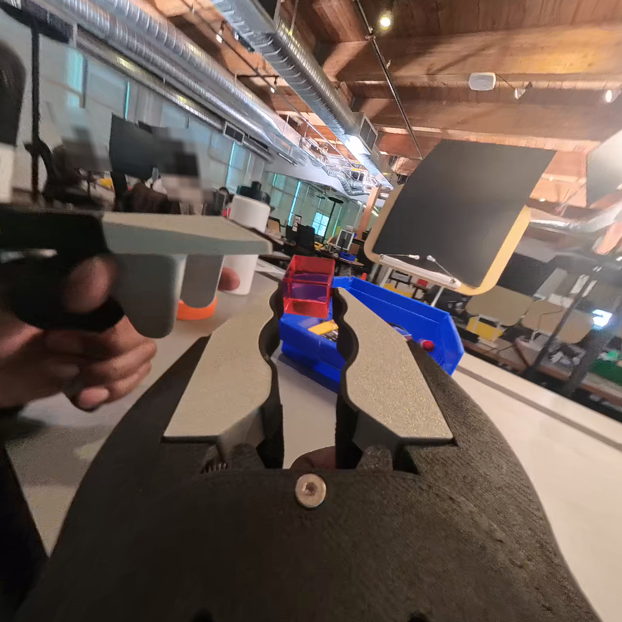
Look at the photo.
What's the camera's distance to pixel x=254, y=218? Reply in plain English.
Answer: Along the camera's viewing axis, pixel x=254, y=218 is 49.2 centimeters out.
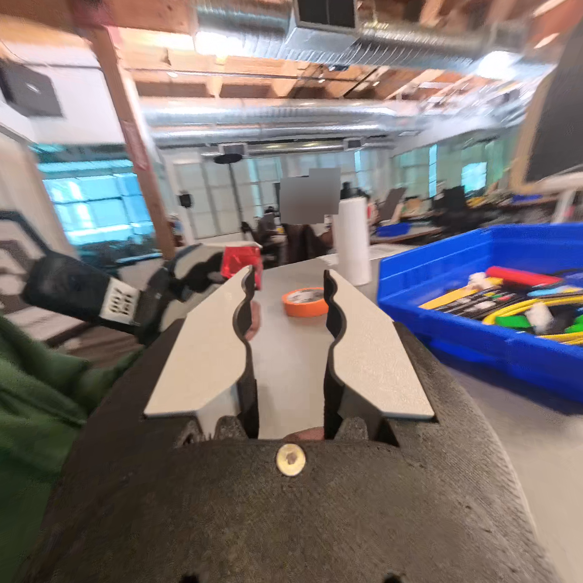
What's the camera's distance to the table near x=290, y=363? Reply in plain English.
Answer: Along the camera's viewing axis, the table near x=290, y=363 is 30.7 centimeters out.
